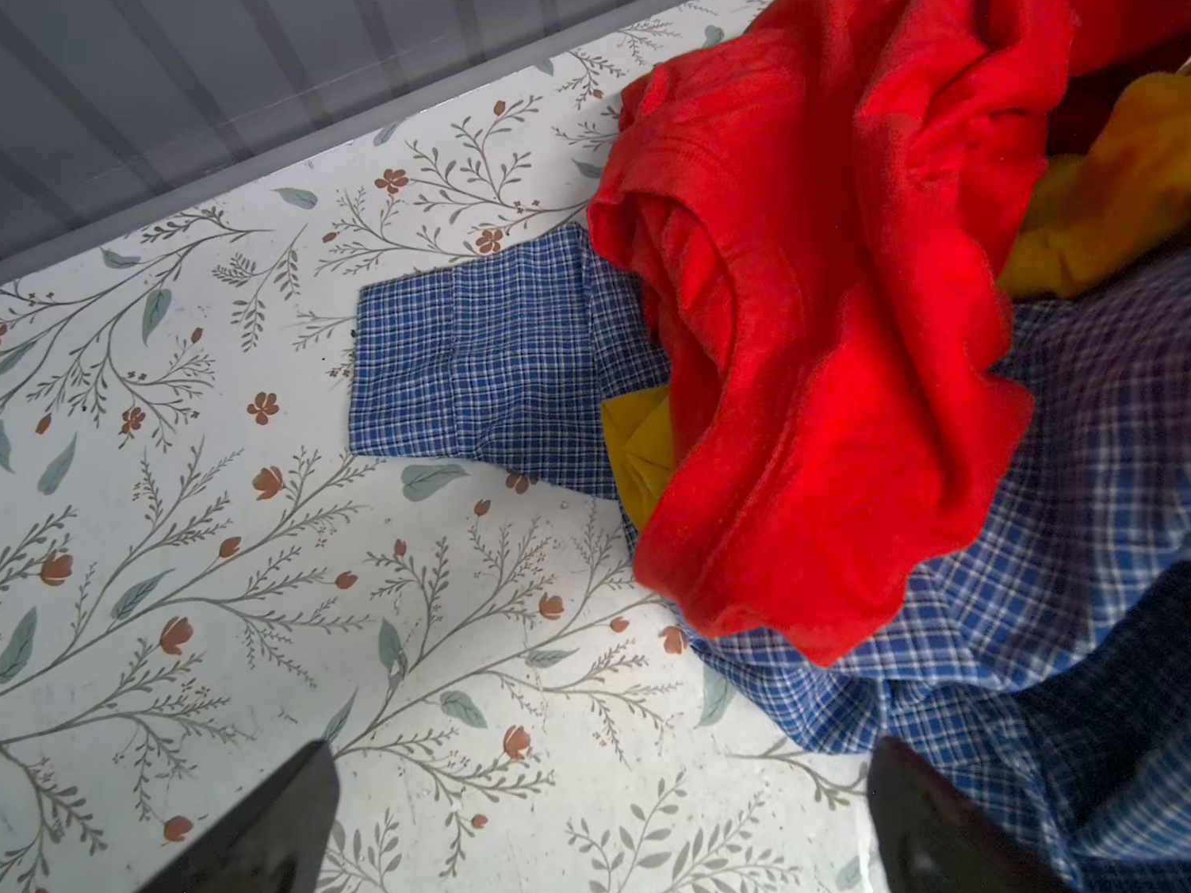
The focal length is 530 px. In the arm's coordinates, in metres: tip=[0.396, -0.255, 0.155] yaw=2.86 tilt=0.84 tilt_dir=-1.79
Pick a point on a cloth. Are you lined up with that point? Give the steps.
Cloth: at (1184, 155)
Going straight down, the gripper lands at: (619, 719)
Gap right in the image ~ 0.157 m
Gap up in the image ~ 0.134 m
Image right, in the arm's axes = (cos(yaw), sin(yaw)) = (cos(2.86), sin(2.86)) = (-0.961, 0.278)
Image up, in the arm's axes = (-sin(yaw), cos(yaw)) = (-0.278, -0.961)
Move = gap right * image right + gap up * image up = 0.157 * (-0.961, 0.278) + 0.134 * (-0.278, -0.961) = (-0.188, -0.085) m
Target = tip + move = (0.396, -0.255) + (-0.188, -0.085) = (0.208, -0.340) m
Length of the move = sqrt((-0.188)**2 + (-0.085)**2) = 0.206 m
Lined up (within 0.02 m)? 0.206 >= 0.02, so no
